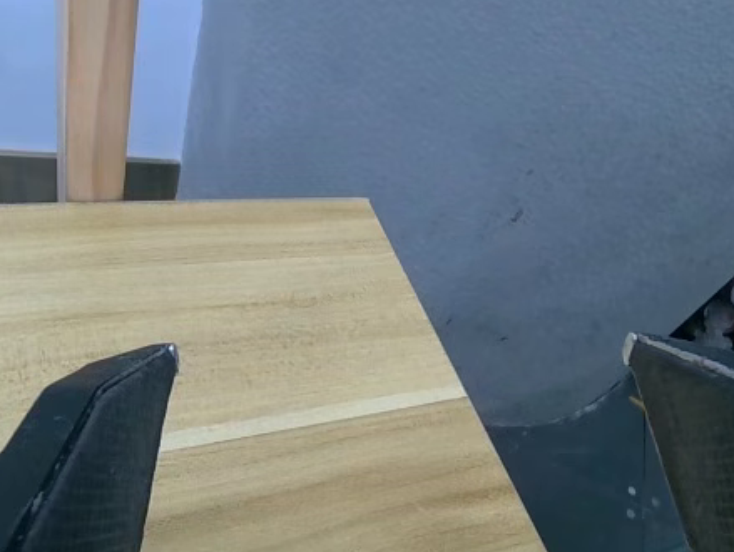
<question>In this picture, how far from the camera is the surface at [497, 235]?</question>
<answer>About 70.3 cm.</answer>
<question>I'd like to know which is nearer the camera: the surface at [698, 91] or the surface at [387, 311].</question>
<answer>The surface at [387, 311].</answer>
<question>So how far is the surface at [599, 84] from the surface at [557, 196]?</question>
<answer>About 13.8 cm.</answer>
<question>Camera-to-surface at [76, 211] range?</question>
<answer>About 24.7 cm.</answer>
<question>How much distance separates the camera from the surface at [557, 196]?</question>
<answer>About 66.7 cm.</answer>
